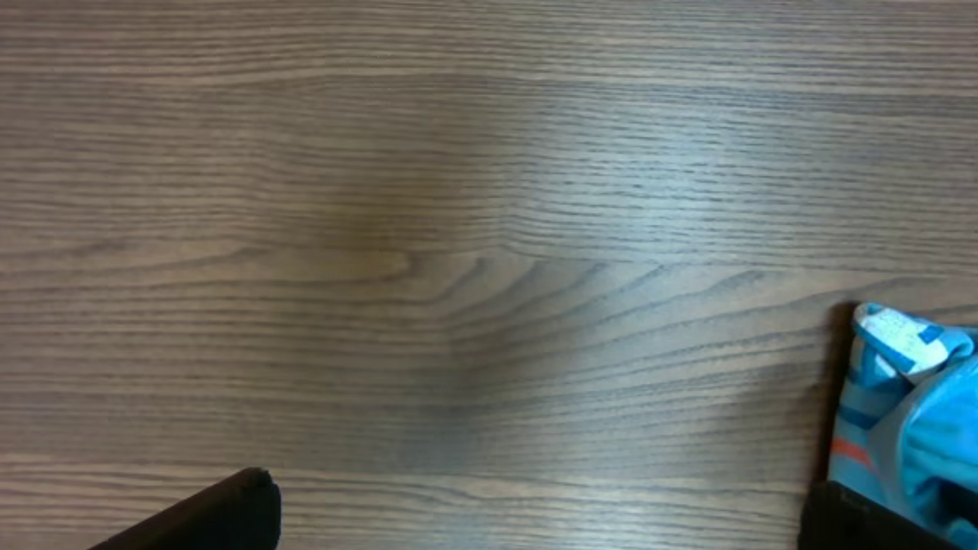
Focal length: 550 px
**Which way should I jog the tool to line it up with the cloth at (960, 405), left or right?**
Right

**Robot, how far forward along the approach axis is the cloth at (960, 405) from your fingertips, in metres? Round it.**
Roughly 0.14 m

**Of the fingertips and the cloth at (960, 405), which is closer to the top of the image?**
The cloth at (960, 405)

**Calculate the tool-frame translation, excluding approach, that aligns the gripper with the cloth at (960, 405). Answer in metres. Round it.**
Right 0.20 m / down 0.08 m

